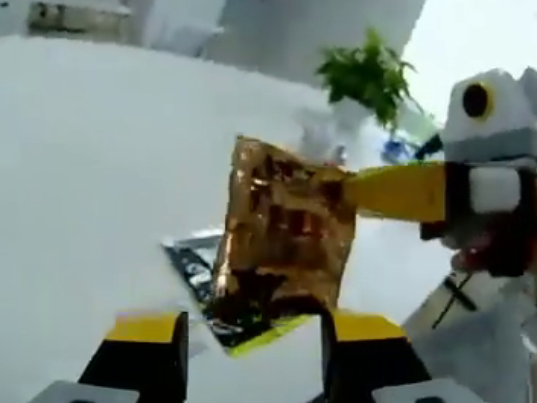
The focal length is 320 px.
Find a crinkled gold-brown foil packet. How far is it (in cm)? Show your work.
Pixel: (289, 233)
Edges: (274, 317), (299, 158)
Size in pixels = sqrt((299 - 274)**2 + (317 - 158)**2) = 161 px
Physical size ~ 5.9 cm
Distance from the camera = focal length * physical size / size in pixels = 320 * 5.9 / 161 = 11.7 cm
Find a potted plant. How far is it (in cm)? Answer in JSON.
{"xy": [362, 75], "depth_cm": 100.4}
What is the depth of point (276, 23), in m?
2.93
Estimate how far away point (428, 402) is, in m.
0.05
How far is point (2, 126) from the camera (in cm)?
40.1
